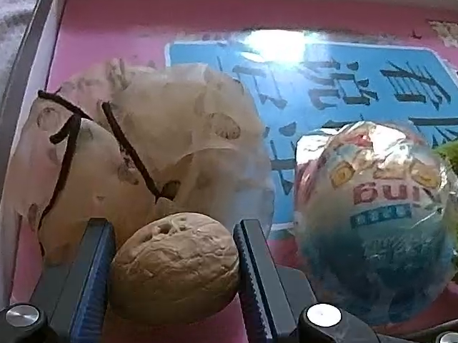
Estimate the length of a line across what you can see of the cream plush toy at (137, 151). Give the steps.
True size ≈ 8.3 cm
Edges: (7, 177), (264, 127)
Size in pixels = √((264 - 7)² + (177 - 127)²) = 262 px
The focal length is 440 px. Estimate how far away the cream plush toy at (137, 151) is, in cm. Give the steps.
Depth = focal length · true size / size in pixels = 440 · 8.3 / 262 = 13.9 cm
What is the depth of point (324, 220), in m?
0.115
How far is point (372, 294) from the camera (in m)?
0.101
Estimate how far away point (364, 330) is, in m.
0.069
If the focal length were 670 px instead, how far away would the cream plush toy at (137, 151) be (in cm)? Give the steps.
Depth = focal length · true size / size in pixels = 670 · 8.3 / 262 = 21.2 cm
